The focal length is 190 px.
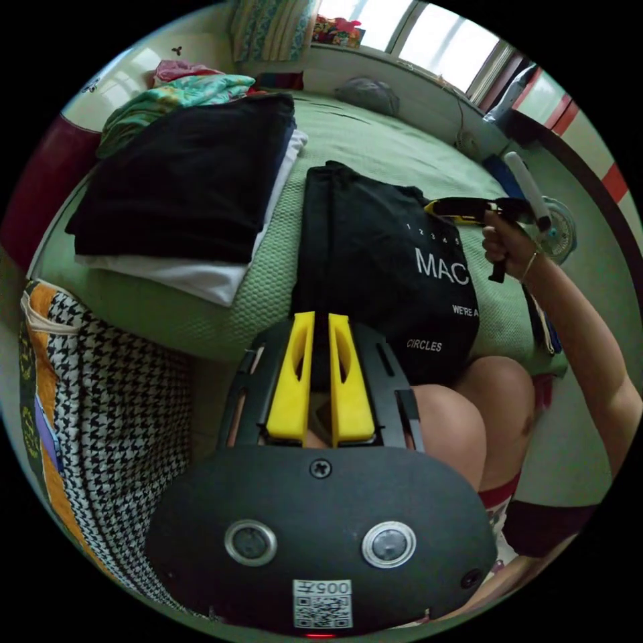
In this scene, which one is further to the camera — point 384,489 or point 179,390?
point 179,390

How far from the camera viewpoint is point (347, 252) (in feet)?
0.755

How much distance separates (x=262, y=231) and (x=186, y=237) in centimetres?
10.4

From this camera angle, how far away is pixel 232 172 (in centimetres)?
17.6

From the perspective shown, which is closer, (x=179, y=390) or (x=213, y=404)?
(x=179, y=390)

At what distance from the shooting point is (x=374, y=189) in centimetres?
28.1

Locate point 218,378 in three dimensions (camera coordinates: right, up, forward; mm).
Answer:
(-374, -190, 592)

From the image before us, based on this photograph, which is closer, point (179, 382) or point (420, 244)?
point (420, 244)

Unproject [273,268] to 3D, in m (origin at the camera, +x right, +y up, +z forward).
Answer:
(-0.064, 0.072, 0.228)

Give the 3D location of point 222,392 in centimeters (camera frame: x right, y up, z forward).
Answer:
(-35.6, -23.8, 58.1)

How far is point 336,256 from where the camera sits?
0.228 m

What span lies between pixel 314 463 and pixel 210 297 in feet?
0.689

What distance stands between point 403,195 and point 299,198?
0.209 meters

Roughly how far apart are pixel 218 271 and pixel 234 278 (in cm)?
2.1

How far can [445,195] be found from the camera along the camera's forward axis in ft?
1.273

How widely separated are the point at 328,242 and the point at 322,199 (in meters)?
0.087

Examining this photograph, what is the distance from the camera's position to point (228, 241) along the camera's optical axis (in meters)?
0.188

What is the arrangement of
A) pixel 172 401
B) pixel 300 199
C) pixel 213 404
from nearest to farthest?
1. pixel 300 199
2. pixel 172 401
3. pixel 213 404

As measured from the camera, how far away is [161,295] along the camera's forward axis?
0.618ft

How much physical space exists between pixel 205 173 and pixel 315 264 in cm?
19.0

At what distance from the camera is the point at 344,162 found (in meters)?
0.311

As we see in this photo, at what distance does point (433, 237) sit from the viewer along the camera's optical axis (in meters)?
0.285

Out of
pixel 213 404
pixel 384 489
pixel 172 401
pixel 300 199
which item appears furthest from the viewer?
pixel 213 404
